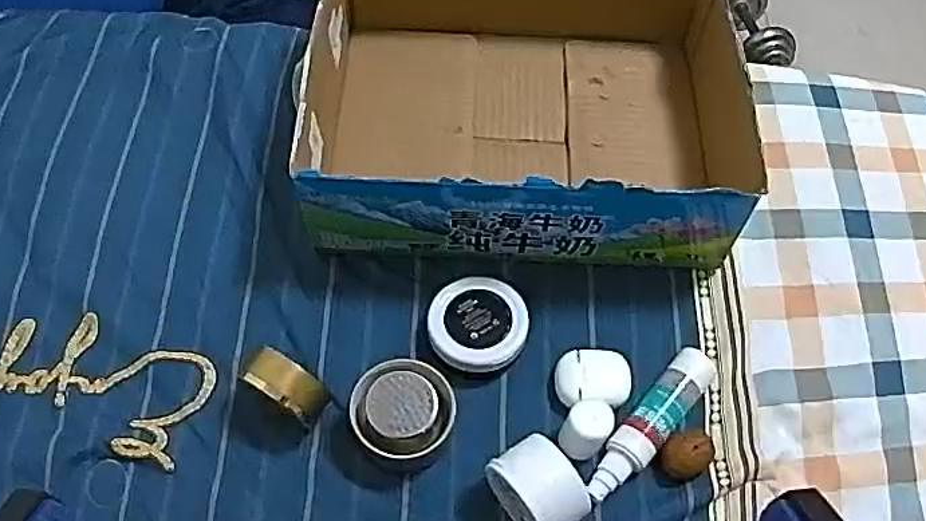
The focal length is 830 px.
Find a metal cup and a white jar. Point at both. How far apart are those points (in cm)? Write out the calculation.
Metal cup: at (404, 406), depth ≈ 52.9 cm
White jar: at (536, 486), depth ≈ 48.3 cm
Gap across the image ≈ 9.1 cm
Depth gap = 52.9 - 48.3 = 4.6 cm
Straight-line distance = √(gap across the image² + depth gap²) = √(9.1² + 4.6²) = 10.2 cm
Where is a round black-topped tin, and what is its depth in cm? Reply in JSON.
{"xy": [477, 322], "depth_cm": 57.7}
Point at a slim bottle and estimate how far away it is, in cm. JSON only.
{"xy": [653, 417], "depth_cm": 53.6}
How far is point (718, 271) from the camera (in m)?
0.616
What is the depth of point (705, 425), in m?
0.555
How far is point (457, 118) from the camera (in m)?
0.691
